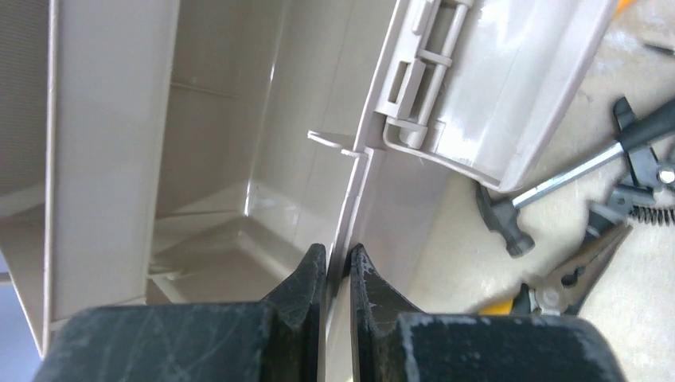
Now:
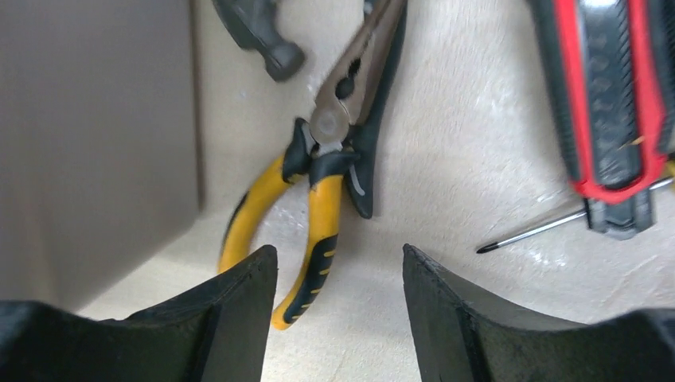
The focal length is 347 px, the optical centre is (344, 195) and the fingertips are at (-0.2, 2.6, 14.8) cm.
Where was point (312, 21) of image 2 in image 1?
[542, 221]
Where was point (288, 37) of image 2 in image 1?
[525, 230]
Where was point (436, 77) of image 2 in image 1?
[634, 277]
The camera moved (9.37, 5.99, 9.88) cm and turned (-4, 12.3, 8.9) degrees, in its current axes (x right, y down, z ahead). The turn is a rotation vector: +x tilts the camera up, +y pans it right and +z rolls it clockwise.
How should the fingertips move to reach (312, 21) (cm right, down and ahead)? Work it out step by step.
In image 1: (542, 221)
Lens distortion: small
Corrected for the turn = (542, 221) rotated by (4, -12.3, -8.9) degrees = (453, 173)
Disparity in y = 173 − 21 = 152 px
Pixels from centre = 173 − 195 = -22 px
Depth = (focal length × move down − pixels from centre × move ahead) / disparity = (347 × 5.99 − (-22) × 9.88) / 152 = (2078.53 − (-217.36)) / 152 = 2295.89 / 152 = 15.1 cm
Right of the camera = (x − centre x) × depth / focal length = (312 − 344) × 15.1 / 347 = -1.4 cm
Down from the camera = (y − centre y) × depth / focal length = (21 − 195) × 15.1 / 347 = -7.6 cm
From the fingertips = (right, down, depth) − fingertips = (-1.4, -7.6, 15.1) − (-0.2, 2.6, 14.8) = (-1.2, -10.2, 0.3) cm
Would closing now pinch that exact spot? no
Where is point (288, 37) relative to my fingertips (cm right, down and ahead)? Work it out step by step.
In image 1: (525, 230)
Lens distortion: small
Corrected for the turn = (525, 230) rotated by (4, -12.3, -8.9) degrees = (440, 183)
Disparity in x = 440 − 288 = 152 px
Pixels from centre = 440 − 344 = 96 px
Depth = (focal length × move right − pixels from centre × move ahead) / disparity = (347 × 9.37 − 96 × 9.88) / 152 = (3251.39 − 948.48) / 152 = 2302.91 / 152 = 15.2 cm
Right of the camera = (x − centre x) × depth / focal length = (288 − 344) × 15.2 / 347 = -2.5 cm
Down from the camera = (y − centre y) × depth / focal length = (37 − 195) × 15.2 / 347 = -6.9 cm
From the fingertips = (right, down, depth) − fingertips = (-2.5, -6.9, 15.2) − (-0.2, 2.6, 14.8) = (-2.3, -9.5, 0.4) cm
Would closing now pinch that exact spot? no
